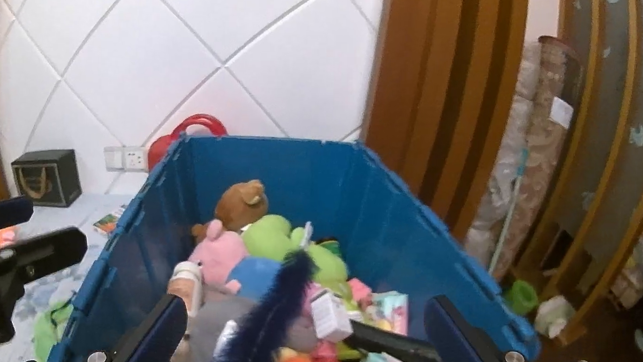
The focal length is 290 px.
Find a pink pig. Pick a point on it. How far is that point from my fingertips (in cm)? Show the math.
Where the fingertips would meet: pixel (308, 291), depth ≈ 12.9 cm
Pink pig: pixel (221, 250), depth ≈ 43.4 cm
Ahead = object depth - fingertip depth = 43.4 - 12.9 = 30.5 cm
Right of the fingertips ≈ -13.3 cm
Down from the fingertips ≈ 2.4 cm
Straight-line distance = √(ahead² + right² + down²) = √(30.5² + (-13.3)² + 2.4²) = 33.4 cm
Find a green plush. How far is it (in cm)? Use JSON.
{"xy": [268, 238], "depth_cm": 50.1}
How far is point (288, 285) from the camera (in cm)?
39.0
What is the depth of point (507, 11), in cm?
56.2
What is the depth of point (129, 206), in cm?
29.6
